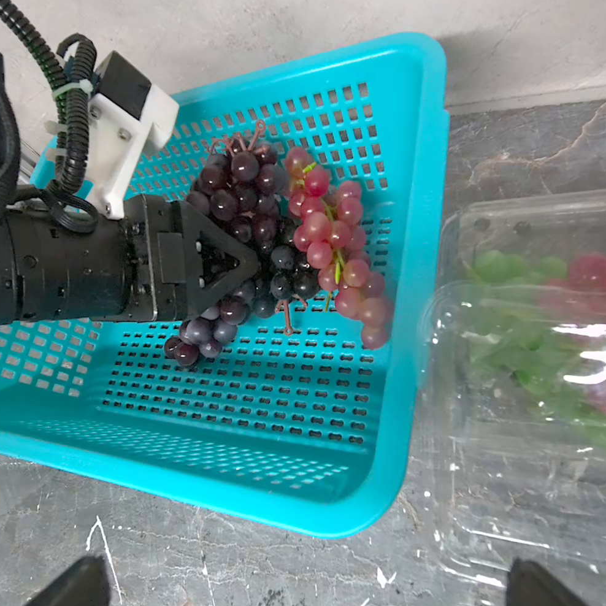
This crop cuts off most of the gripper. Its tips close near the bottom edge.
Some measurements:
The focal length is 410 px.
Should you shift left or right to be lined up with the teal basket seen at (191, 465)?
Left
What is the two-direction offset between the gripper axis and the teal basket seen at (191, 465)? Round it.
Left 7 cm, down 6 cm
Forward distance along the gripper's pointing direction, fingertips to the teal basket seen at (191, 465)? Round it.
11 cm
